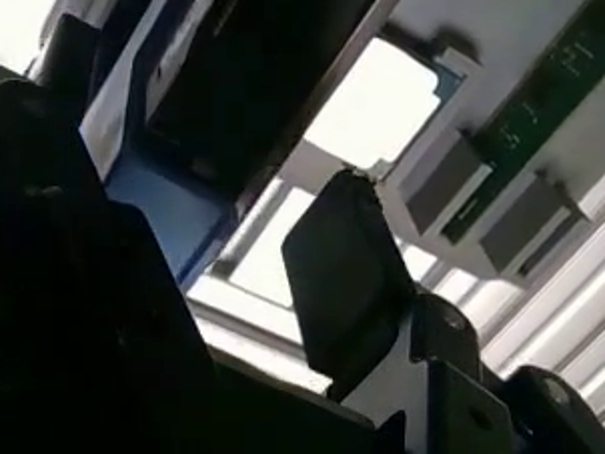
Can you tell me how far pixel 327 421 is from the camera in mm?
89

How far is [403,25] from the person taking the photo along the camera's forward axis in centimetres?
26.8

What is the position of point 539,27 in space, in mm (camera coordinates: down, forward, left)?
(-68, 276, -79)

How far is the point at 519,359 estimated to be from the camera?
14.72 inches

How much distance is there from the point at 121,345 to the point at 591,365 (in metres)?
0.34

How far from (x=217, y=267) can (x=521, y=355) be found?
0.474 feet

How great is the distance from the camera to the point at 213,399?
0.07 meters

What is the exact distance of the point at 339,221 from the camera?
139 mm

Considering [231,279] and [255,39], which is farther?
[231,279]

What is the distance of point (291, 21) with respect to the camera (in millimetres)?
112

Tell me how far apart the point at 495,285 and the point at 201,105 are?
25.4 cm

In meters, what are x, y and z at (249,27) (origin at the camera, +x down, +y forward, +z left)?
(-0.029, 0.111, 0.008)

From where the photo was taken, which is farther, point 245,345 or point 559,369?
point 559,369

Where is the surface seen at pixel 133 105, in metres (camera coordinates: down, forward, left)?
(-0.020, 0.126, 0.028)

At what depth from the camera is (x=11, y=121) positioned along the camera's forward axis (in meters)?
0.10

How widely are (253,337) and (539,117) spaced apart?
0.498 ft

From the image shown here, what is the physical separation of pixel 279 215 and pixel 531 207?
93 millimetres

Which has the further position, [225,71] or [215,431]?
[225,71]

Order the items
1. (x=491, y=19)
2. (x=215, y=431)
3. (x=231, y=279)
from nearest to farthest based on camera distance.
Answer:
1. (x=215, y=431)
2. (x=491, y=19)
3. (x=231, y=279)

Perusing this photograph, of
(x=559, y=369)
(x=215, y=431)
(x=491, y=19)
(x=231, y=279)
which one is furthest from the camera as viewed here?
(x=559, y=369)

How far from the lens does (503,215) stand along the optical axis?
31.4 cm

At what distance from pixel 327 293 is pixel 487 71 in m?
0.17

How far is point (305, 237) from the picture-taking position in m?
0.15
